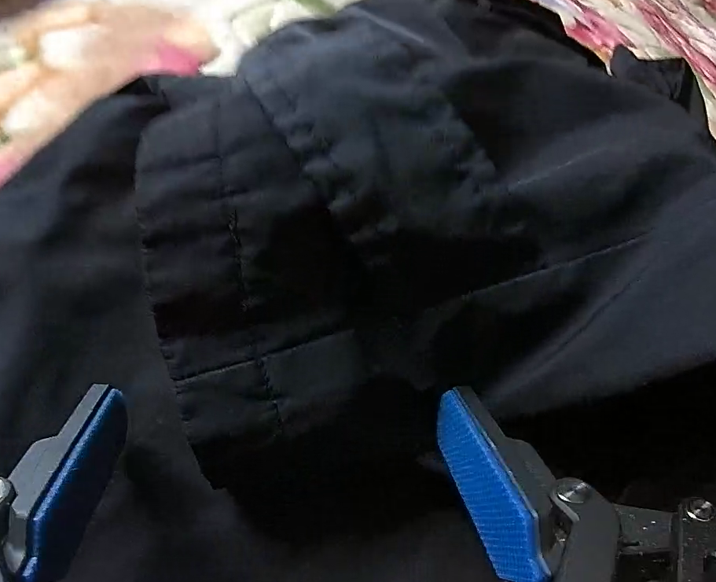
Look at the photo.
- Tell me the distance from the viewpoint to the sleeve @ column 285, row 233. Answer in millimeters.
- 103mm
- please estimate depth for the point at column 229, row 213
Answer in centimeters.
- 10.1cm
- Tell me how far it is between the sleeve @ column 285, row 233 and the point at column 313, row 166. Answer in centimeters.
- 1.5cm
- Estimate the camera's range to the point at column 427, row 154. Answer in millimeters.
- 108mm
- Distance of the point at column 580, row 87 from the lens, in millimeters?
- 131mm
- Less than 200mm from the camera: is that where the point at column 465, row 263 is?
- Yes
